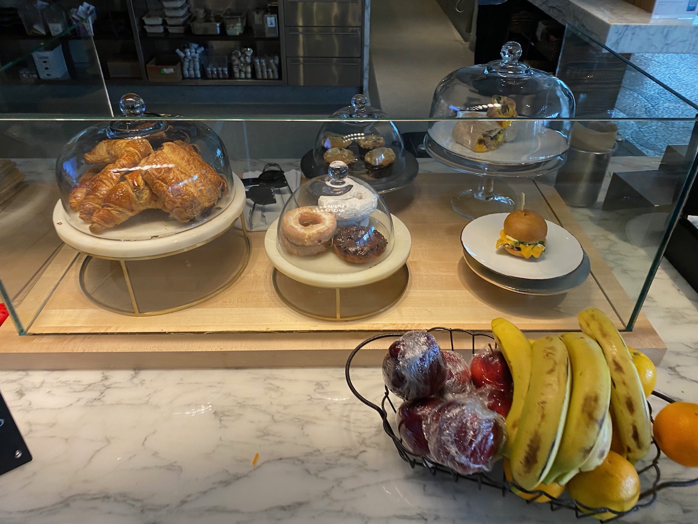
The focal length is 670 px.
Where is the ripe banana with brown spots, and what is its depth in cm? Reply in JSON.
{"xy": [622, 385], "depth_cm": 76.7}
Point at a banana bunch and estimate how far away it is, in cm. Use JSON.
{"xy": [570, 401], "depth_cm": 74.5}
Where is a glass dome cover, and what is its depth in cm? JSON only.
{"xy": [144, 177], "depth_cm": 102.3}
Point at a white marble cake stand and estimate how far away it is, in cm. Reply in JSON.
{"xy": [160, 261], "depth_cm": 109.9}
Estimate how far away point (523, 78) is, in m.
1.341
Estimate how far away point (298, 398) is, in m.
0.990
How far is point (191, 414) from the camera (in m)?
0.967
